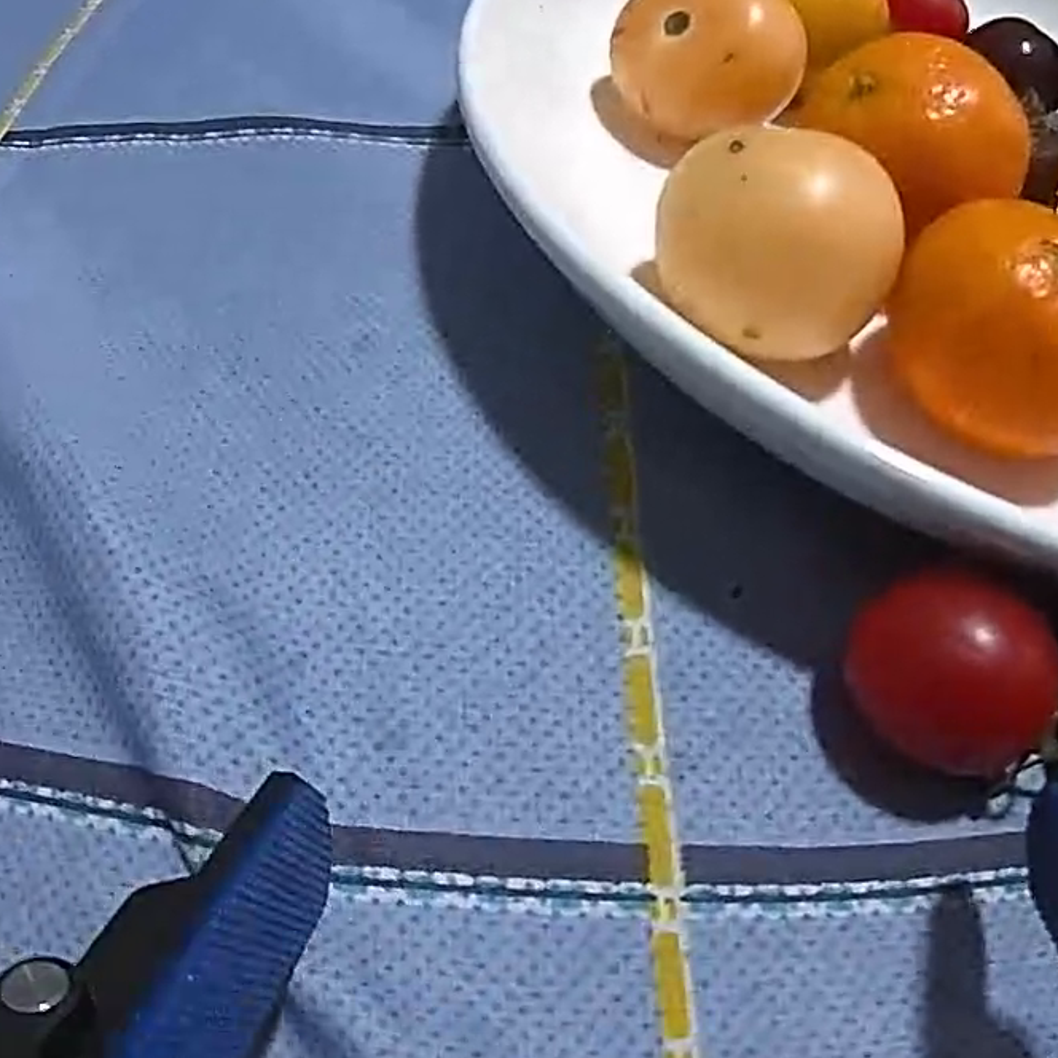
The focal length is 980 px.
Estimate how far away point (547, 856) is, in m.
0.123
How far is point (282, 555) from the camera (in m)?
0.140
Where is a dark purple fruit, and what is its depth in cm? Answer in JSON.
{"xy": [1030, 62], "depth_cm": 23.5}
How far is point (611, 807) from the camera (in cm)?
12.9
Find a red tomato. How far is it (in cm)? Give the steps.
Location: (950, 668)
Endpoints: (905, 755), (1000, 587)
Apparent size = sqrt((1000 - 905)**2 + (755 - 587)**2) = 193 px
True size ~ 2.6 cm
Distance from the camera = focal length * true size / apparent size = 980 * 2.6 / 193 = 13.2 cm
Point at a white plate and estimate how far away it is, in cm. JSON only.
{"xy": [509, 62], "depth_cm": 18.0}
